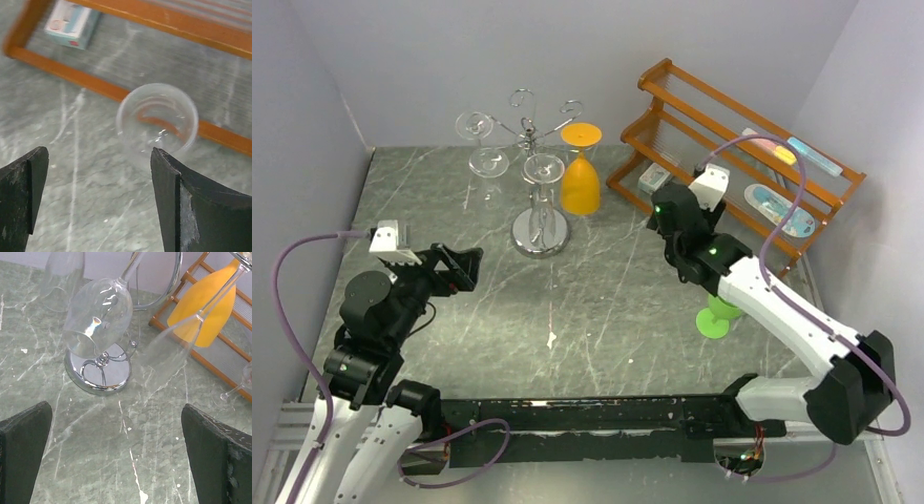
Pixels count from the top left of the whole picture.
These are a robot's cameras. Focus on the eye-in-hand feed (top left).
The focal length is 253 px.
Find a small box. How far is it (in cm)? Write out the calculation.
Location: (71, 21)
Opposite edges: (50, 15), (92, 33)
Size in the image = √((92 - 50)² + (33 - 15)²) = 46 px
Physical size ≈ 6.8 cm
Distance from the camera = focal length × physical size / size in the image = 253 × 6.8 / 46 = 37.4 cm
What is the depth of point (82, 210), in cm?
34.8
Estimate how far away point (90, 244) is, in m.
0.336
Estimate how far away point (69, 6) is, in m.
0.376
